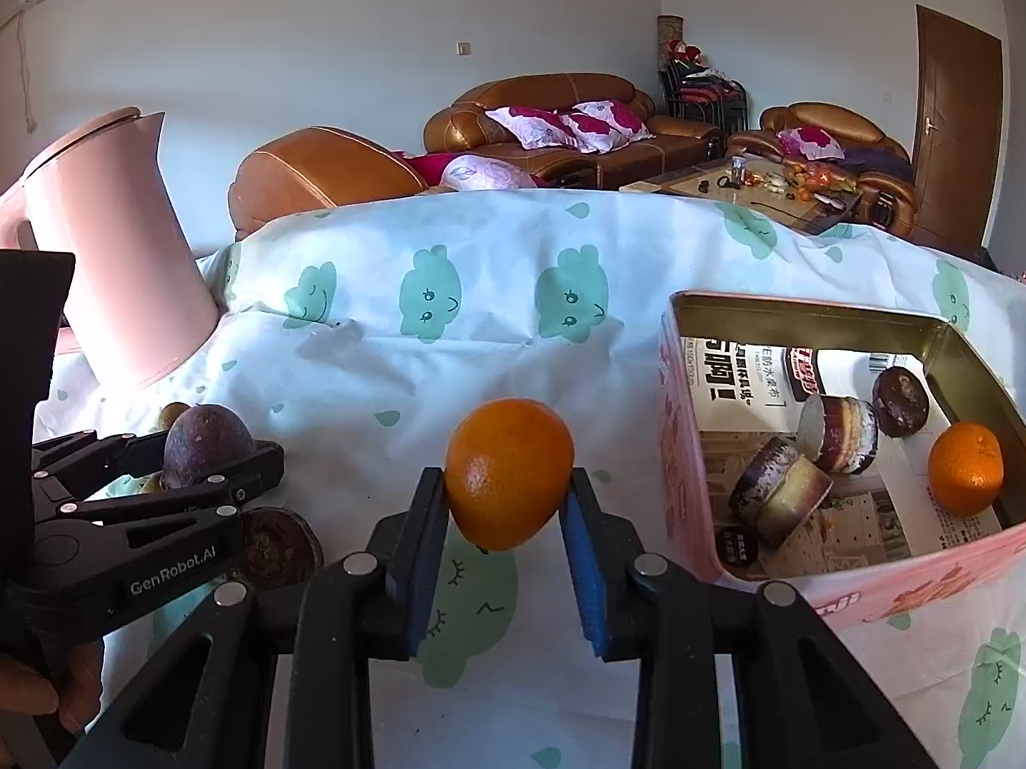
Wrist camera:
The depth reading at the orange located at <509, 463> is 0.108m.
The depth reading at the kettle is 0.252m.
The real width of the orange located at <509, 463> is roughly 0.033m.
